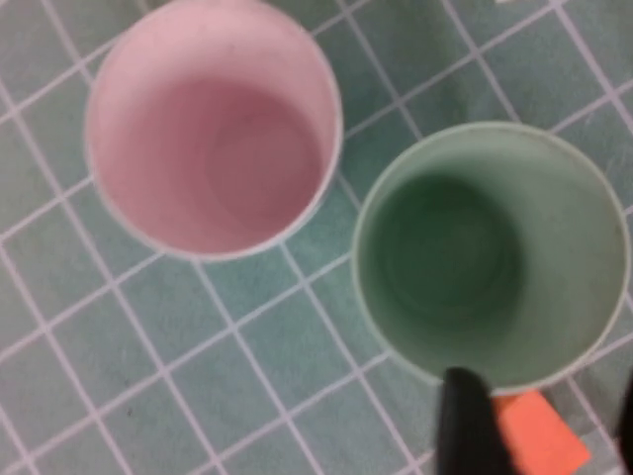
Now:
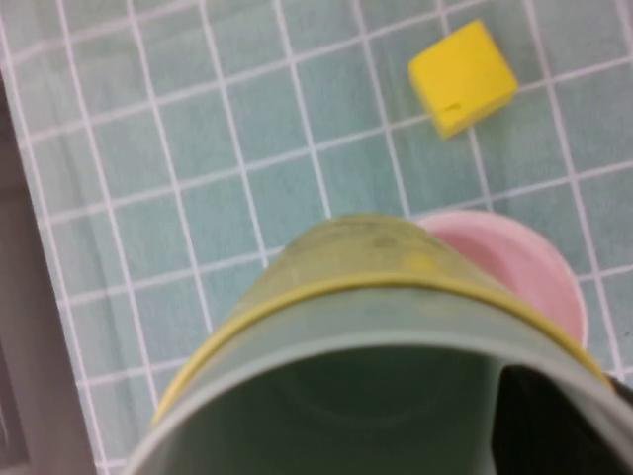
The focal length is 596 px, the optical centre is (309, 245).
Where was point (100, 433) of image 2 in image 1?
out of view
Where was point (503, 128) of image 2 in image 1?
out of view
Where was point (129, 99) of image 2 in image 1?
out of view
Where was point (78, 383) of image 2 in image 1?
out of view
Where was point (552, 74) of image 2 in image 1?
out of view
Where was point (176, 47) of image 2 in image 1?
out of view
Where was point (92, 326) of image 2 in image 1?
out of view
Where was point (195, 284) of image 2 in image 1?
[0, 257]
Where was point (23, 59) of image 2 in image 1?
out of view
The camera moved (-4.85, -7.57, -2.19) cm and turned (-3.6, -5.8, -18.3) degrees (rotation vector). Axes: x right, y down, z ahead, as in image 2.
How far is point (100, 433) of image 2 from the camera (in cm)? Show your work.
Same point in image 1: out of view, so can't triangulate
Estimated depth ~ 33.9 cm
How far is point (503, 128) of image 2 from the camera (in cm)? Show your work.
Same point in image 1: out of view, so can't triangulate
Estimated depth ~ 28.9 cm
